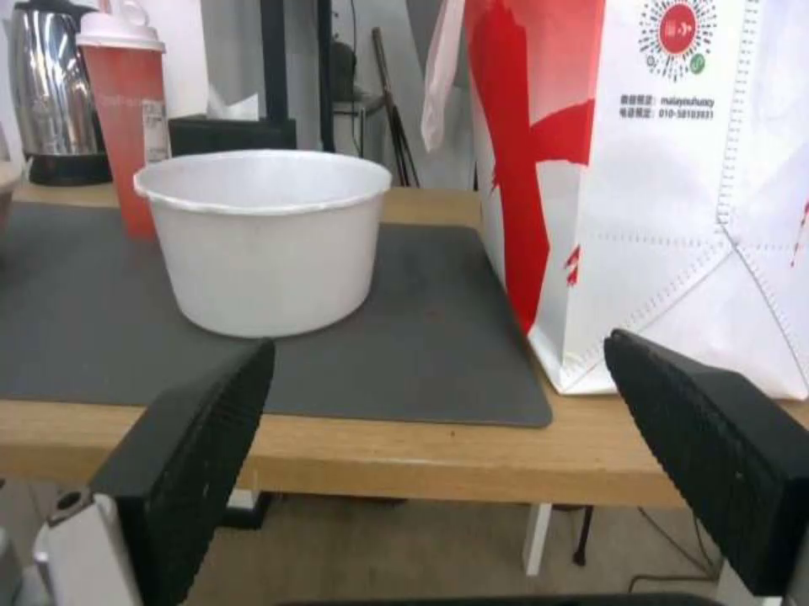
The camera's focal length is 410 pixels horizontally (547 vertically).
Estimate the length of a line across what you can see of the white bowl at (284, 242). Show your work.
Actual span ≈ 17.7 cm
Edge pixels: (162, 247), (376, 239)
Span in pixels = √((376 − 162)² + (247 − 239)²) = 214 px
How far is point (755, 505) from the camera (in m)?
0.075
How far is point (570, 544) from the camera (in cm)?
119.5
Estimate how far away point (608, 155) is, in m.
0.269
